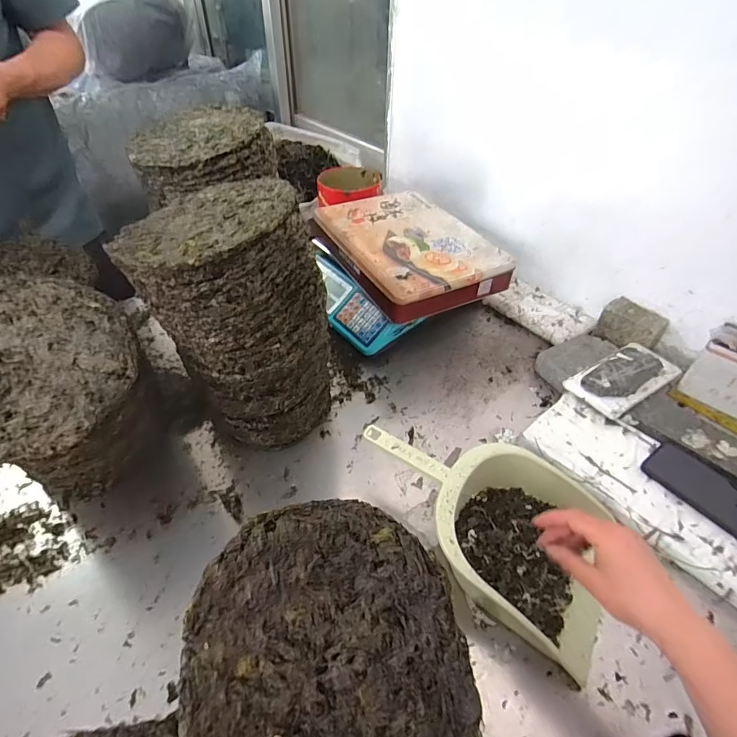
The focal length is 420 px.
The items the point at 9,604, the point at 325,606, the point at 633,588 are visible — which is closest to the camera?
the point at 325,606

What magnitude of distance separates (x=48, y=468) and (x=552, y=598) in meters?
0.637

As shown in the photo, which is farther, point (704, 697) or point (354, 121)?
point (354, 121)

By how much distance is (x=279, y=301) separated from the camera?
0.469m

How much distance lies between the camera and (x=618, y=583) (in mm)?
368

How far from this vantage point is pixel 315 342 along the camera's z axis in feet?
1.874

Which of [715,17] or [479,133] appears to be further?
[479,133]

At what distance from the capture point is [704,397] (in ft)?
2.426

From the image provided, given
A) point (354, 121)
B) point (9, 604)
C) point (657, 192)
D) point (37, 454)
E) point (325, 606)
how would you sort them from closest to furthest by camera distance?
point (325, 606) → point (37, 454) → point (9, 604) → point (657, 192) → point (354, 121)

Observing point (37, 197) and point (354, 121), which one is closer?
point (37, 197)

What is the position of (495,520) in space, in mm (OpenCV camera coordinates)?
(178, 214, 586)

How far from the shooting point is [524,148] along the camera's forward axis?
0.952 metres

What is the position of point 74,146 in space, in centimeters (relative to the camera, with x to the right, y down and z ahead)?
(-90.7, -68.6, 129.1)

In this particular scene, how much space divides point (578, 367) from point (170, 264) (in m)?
0.722

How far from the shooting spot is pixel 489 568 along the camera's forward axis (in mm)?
540

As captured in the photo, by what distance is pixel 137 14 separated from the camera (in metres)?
1.378

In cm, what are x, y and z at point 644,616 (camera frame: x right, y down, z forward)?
(23.4, 21.0, 35.4)

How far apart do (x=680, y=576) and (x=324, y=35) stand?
1712 millimetres

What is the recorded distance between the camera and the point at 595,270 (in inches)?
36.53

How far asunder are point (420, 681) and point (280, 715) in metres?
0.099

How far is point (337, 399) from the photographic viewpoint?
77.5 cm

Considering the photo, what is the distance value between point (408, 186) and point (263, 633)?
1197 mm

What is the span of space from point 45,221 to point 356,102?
0.982m
